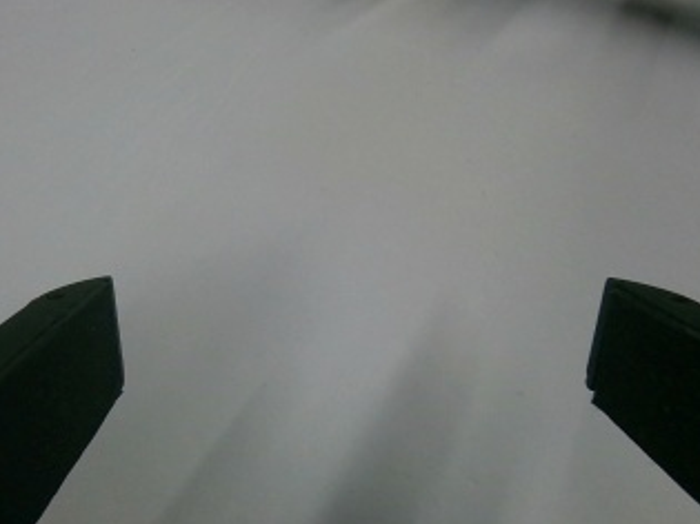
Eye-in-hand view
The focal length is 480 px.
> Which is the far one, point (452, 216) or point (661, 27)?
Looks like point (661, 27).
> what's the gap in depth from point (243, 283) to point (296, 121)
0.060 metres farther.
> At what distance from the camera does point (445, 109) appear?
Looks like 0.250 metres.
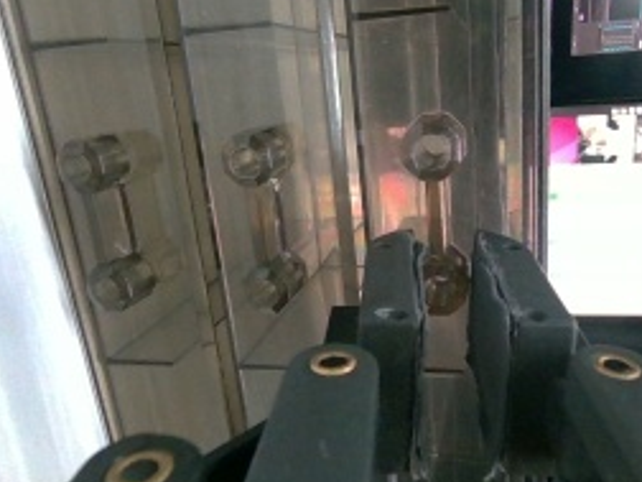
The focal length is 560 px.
> Which is the far one, point (480, 167) or the box @ (230, 44)?
Looks like the box @ (230, 44).
> what's the gap in depth from point (597, 365) to point (363, 110)
0.020 metres farther.
> At what distance from the camera does point (421, 108) appear?
Looks like 0.082 metres.
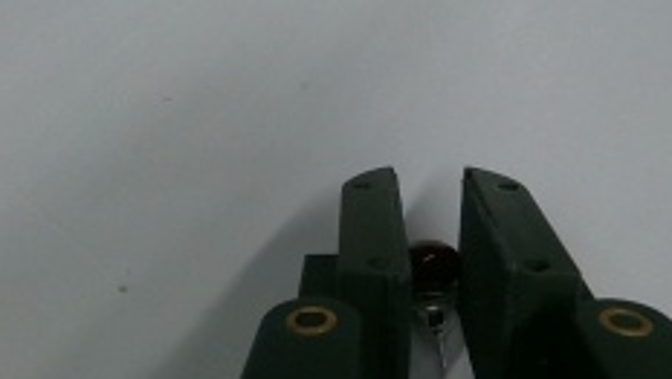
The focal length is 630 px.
> Which is the far one, point (36, 70) or the small dark bead @ (433, 261)?
Looks like point (36, 70).
> At what distance from the camera does point (415, 201) appear?
Looks like 0.115 metres.
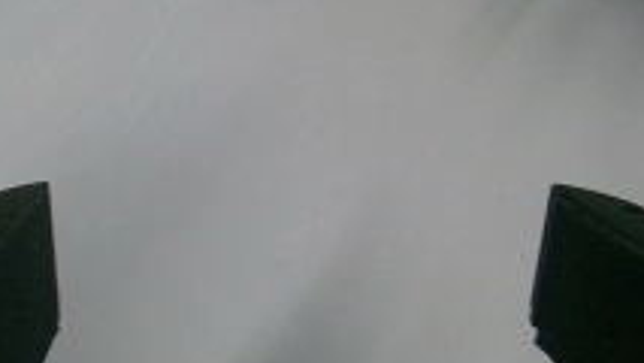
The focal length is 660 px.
> Which is the far one, point (25, 164) or point (240, 107)?
Looks like point (240, 107).
> At what distance from the camera does point (352, 270) appear?
Looks like 0.177 metres.
